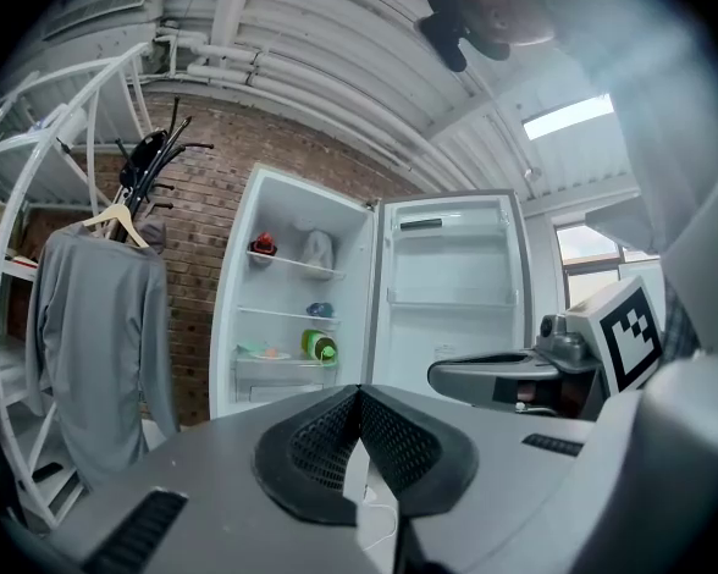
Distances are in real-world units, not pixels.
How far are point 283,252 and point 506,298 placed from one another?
3.130 ft

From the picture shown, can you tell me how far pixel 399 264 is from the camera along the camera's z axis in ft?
1.90

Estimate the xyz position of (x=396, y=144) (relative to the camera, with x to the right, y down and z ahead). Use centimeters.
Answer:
(32.3, -124.6, 136.7)

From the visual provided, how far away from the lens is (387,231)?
60.5 centimetres

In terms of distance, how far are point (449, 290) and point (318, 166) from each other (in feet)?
4.32

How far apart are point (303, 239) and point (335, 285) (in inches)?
11.37

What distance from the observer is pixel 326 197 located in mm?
619

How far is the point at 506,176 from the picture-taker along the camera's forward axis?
1.81 meters

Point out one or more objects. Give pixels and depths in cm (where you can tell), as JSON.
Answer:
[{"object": "green bottle", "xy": [320, 346], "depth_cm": 66.4}, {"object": "plate", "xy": [268, 353], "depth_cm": 59.5}, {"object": "white bag", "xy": [316, 248], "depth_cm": 83.2}, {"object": "grey garment", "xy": [95, 338]}]

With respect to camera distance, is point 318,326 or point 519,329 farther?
point 318,326

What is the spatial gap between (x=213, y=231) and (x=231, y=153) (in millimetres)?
572

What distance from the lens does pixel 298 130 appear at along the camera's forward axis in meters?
1.19

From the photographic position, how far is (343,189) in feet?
4.39

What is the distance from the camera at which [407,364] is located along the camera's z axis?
512 mm

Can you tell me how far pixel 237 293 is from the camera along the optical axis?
1.791ft

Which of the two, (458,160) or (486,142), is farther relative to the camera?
(458,160)

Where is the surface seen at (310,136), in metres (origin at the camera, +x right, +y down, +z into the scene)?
(-0.392, -1.235, 1.240)

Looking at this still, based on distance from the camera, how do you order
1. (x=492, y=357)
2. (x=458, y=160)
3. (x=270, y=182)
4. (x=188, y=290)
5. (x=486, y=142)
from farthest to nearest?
1. (x=458, y=160)
2. (x=486, y=142)
3. (x=188, y=290)
4. (x=270, y=182)
5. (x=492, y=357)
